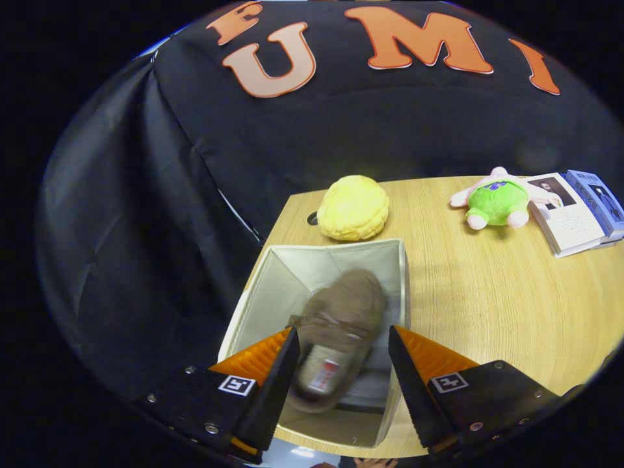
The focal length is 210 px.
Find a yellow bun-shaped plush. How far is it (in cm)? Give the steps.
Location: (353, 208)
Edges: (318, 208), (389, 208)
Apparent size = 389 − 318 = 71 px
Real size ≈ 14.6 cm
Depth = focal length × real size / apparent size = 210 × 14.6 / 71 = 43.2 cm
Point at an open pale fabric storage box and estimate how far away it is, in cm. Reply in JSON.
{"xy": [260, 292], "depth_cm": 26.2}
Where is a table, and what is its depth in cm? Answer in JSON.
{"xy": [507, 299], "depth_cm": 28.4}
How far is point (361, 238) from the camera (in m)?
0.445
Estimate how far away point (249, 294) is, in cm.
25.1
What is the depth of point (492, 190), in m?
0.330
